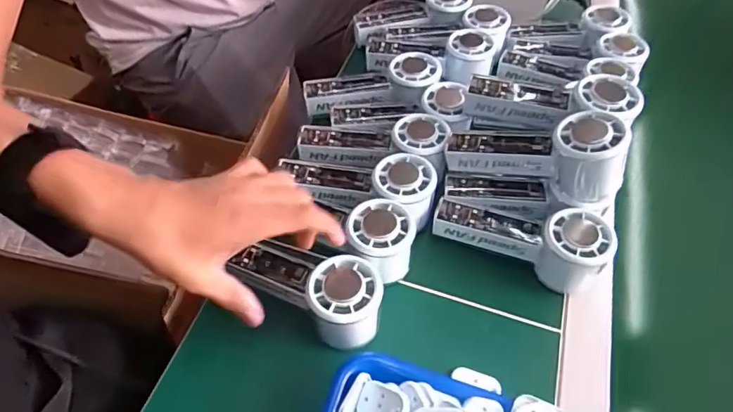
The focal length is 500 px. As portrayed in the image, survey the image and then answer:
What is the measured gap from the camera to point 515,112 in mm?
474

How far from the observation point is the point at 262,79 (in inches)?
34.78

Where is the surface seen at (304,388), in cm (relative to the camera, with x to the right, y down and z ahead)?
(-4.8, 14.2, 39.3)

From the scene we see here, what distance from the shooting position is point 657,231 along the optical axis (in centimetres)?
208.7

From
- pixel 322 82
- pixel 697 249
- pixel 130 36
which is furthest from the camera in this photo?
pixel 697 249

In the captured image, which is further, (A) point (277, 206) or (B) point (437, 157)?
(B) point (437, 157)

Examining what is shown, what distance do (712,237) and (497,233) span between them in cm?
193.4

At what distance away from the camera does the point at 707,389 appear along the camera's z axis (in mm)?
2110

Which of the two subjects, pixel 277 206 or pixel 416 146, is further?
pixel 416 146

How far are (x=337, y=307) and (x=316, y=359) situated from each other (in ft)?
0.194

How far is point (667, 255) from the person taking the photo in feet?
6.941

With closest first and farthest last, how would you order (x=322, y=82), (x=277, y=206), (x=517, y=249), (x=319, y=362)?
1. (x=277, y=206)
2. (x=319, y=362)
3. (x=517, y=249)
4. (x=322, y=82)

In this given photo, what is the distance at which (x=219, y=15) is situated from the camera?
2.670 ft

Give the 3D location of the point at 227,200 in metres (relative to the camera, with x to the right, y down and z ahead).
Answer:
(-0.096, -0.004, 0.349)

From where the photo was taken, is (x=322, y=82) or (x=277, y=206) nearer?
(x=277, y=206)

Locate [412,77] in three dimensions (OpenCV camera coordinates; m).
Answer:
(0.049, -0.138, 0.540)

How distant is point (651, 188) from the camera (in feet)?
6.465

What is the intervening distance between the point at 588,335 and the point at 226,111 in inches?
25.67

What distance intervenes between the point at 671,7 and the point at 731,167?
669 millimetres

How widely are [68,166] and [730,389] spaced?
253.4cm

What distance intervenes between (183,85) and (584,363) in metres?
0.702

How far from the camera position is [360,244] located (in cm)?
40.8

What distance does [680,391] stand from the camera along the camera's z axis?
2.178 metres
